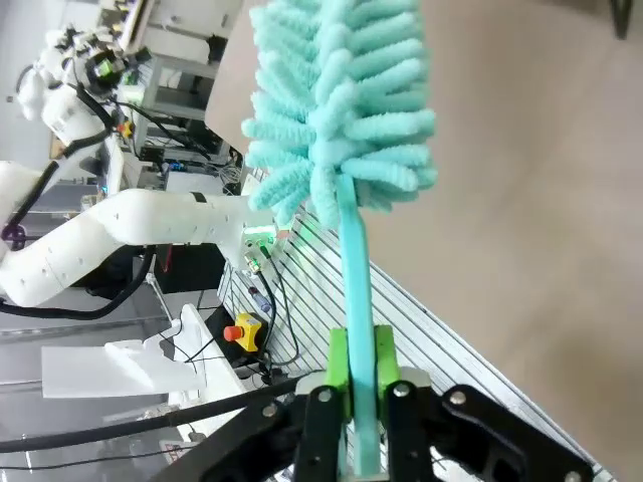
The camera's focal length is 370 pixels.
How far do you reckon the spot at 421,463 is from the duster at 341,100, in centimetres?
That's roughly 11.5 cm.
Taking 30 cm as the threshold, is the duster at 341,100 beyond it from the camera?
no
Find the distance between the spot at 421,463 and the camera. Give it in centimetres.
It's about 7.3 cm away.
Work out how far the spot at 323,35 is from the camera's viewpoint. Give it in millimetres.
I'd estimate 128 mm.
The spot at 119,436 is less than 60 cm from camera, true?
yes
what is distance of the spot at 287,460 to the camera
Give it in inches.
Close to 3.9 in.
